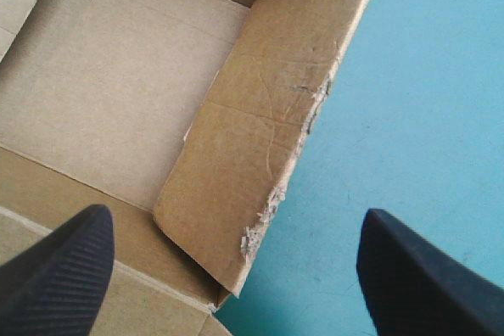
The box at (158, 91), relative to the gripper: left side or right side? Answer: Left.
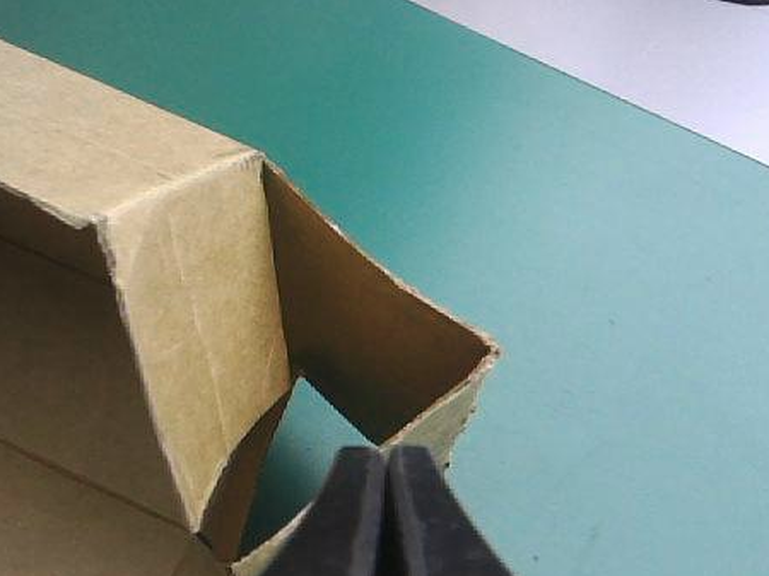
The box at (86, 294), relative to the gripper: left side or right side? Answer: Left.
